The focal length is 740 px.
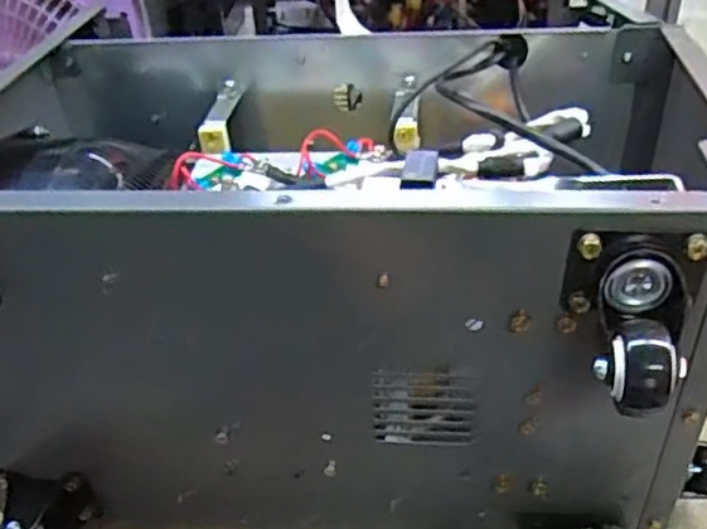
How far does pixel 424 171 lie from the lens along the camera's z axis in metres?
0.46

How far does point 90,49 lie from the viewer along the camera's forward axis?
0.69 metres

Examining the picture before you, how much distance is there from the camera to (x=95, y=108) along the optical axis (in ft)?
2.29

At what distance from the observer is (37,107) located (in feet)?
2.14

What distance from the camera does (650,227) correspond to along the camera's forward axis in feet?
1.24

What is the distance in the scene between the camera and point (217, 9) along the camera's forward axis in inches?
60.67

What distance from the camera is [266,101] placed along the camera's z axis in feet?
2.42

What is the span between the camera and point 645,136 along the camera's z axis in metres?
0.64
